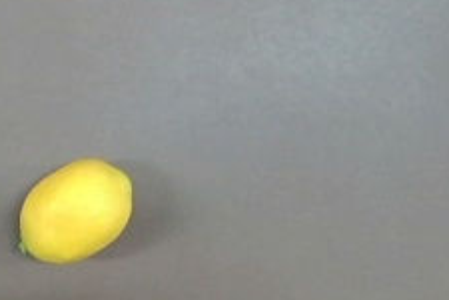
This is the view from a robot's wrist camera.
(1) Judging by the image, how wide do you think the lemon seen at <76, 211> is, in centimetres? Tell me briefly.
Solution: About 7.6 cm, judging by the image.
